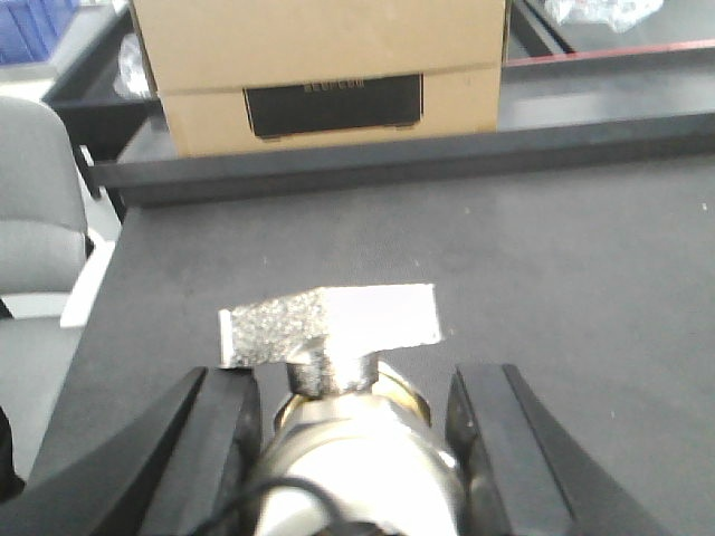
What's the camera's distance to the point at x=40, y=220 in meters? 0.985
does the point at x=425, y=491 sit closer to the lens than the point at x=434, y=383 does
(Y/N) Y.
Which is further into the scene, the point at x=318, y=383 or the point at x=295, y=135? point at x=295, y=135
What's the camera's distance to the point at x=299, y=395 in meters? 0.104
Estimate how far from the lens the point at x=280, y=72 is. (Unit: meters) 0.745
